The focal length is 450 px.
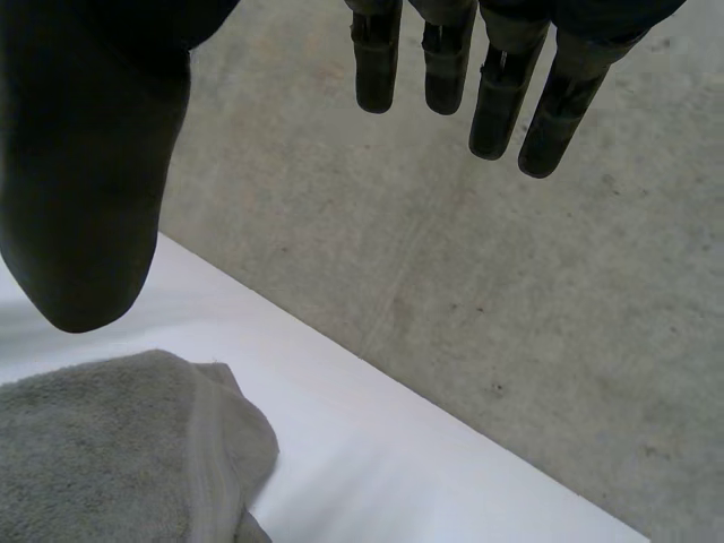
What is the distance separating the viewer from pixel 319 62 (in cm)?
74.0

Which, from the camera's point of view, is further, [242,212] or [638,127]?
[242,212]

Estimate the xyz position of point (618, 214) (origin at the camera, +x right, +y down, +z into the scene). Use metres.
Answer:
(0.339, -0.070, 0.576)

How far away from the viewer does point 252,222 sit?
818mm

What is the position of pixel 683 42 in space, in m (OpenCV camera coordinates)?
(0.394, -0.273, 0.534)

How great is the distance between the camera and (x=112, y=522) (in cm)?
27.0

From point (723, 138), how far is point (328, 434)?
583mm

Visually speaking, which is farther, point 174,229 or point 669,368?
point 174,229

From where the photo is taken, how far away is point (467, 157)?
0.65 metres

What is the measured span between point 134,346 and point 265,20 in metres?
0.59

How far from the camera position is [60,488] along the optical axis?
0.886 feet

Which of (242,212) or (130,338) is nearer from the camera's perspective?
(130,338)

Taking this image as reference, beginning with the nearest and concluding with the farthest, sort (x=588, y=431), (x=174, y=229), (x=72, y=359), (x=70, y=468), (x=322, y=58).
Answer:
(x=70, y=468) → (x=72, y=359) → (x=588, y=431) → (x=322, y=58) → (x=174, y=229)

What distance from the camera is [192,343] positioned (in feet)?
1.92

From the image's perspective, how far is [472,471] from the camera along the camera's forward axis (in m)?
0.56

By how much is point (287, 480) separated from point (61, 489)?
0.20 m

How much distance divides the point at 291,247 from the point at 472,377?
371 mm

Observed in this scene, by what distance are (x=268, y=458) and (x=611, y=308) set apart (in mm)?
471

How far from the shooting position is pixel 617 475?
59.7 cm

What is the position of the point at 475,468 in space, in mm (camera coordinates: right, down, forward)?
(151, 259, 570)

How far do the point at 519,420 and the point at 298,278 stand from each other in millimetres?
420

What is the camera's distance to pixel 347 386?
0.64 meters

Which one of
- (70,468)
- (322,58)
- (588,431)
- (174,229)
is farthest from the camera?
(174,229)
